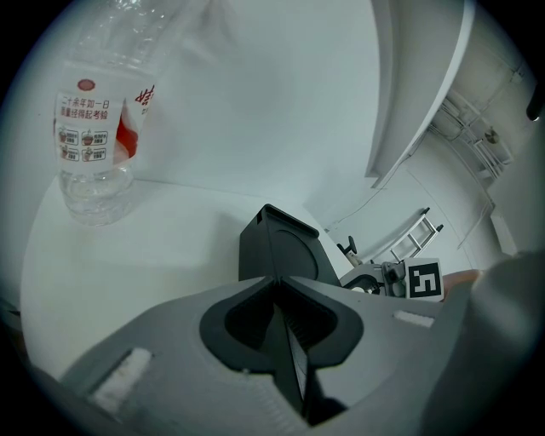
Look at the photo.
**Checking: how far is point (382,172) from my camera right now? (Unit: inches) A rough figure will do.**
40 inches, roughly.

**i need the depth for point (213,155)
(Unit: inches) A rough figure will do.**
Looks like 8 inches.

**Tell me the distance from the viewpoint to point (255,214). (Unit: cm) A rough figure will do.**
It's roughly 30 centimeters from the lens.

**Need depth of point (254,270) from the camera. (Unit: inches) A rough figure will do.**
Its depth is about 6 inches.

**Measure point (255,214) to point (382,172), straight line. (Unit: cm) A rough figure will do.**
Close to 143 centimeters.

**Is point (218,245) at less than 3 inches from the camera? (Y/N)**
N.

